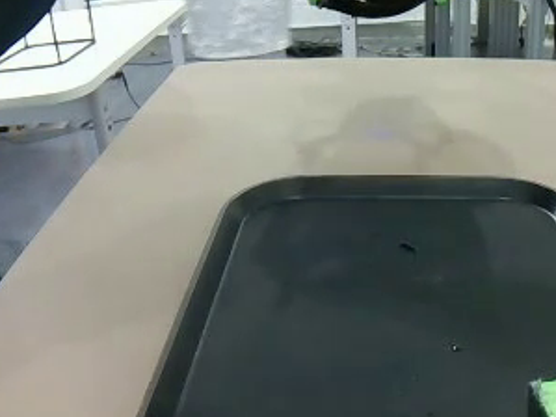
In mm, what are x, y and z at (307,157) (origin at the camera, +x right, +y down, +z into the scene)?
(26, -45, 596)

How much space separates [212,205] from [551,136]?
327 millimetres

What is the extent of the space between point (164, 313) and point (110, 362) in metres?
0.05

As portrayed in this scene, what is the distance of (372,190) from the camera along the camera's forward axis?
1.713 feet

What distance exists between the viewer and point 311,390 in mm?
348

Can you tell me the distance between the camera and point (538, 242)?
1.466 feet

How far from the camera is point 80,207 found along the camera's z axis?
0.55 m

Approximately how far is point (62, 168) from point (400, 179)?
2.56 metres

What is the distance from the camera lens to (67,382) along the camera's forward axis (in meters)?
0.37

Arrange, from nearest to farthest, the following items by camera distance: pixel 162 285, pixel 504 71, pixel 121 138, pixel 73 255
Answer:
pixel 162 285 < pixel 73 255 < pixel 121 138 < pixel 504 71

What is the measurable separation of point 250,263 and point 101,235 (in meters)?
0.13

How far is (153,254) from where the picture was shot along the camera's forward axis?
0.48 m

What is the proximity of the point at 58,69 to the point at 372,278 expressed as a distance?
674mm

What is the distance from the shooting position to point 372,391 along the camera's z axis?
0.34 m

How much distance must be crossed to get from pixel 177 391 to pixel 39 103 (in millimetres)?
616

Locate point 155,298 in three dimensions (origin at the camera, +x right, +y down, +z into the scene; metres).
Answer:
(-0.080, 0.058, 0.431)

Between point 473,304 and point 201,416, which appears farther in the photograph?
point 473,304

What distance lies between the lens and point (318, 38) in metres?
3.89

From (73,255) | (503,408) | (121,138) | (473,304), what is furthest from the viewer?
(121,138)

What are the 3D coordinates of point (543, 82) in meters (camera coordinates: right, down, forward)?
(0.307, -0.147, 0.731)

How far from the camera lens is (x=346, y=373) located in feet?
1.17

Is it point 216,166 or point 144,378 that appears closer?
point 144,378

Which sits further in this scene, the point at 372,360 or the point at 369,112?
the point at 369,112
